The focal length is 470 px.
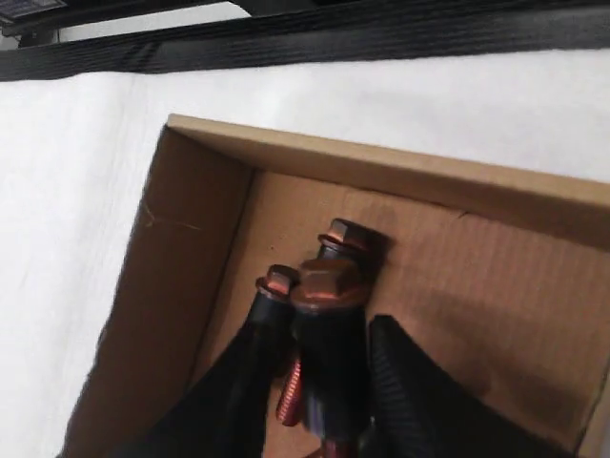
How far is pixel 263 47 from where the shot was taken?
0.225 meters

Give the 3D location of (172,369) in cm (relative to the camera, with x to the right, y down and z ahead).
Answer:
(-5.8, 6.6, 19.6)

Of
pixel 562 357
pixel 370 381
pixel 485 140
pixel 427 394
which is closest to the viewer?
pixel 427 394

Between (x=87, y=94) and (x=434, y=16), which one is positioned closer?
(x=434, y=16)

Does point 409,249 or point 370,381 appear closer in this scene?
point 370,381

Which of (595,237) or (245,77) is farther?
(245,77)

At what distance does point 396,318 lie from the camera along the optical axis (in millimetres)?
159

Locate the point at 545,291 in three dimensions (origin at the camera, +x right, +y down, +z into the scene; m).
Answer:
(0.067, 0.023, 0.136)

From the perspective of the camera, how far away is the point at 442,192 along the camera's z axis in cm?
13.2

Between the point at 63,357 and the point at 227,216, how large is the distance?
5.63 inches

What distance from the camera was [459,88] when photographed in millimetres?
164

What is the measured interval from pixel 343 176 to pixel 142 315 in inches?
3.67

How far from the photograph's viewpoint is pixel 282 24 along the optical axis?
22.1cm

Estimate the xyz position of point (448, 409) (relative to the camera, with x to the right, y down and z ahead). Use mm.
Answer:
(23, 33, 79)

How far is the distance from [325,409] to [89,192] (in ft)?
0.760

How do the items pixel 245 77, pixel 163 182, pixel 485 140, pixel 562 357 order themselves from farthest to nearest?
pixel 245 77 > pixel 163 182 > pixel 485 140 > pixel 562 357

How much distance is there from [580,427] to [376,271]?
0.073 m

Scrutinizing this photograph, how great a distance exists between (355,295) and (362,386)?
0.067ft

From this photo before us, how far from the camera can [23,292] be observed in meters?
0.304

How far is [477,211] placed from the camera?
14.4 centimetres

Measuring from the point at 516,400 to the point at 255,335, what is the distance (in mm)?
80

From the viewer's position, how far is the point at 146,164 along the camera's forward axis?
0.257 meters

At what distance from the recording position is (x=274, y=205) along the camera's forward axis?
0.655ft
